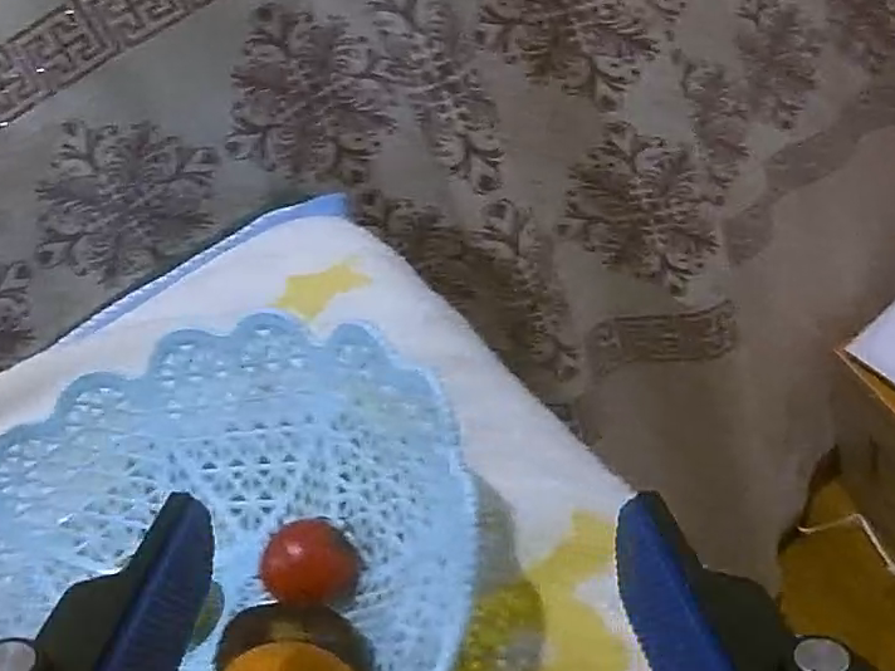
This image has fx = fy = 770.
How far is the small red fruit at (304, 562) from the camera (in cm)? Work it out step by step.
Real size ≈ 2.8 cm
Edges: (260, 562), (358, 562)
Size in the image = 358 − 260 = 98 px
Depth = focal length × real size / size in the image = 770 × 2.8 / 98 = 22.0 cm
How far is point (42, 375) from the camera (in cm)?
39.8
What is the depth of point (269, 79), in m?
0.504
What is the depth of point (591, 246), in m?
0.567
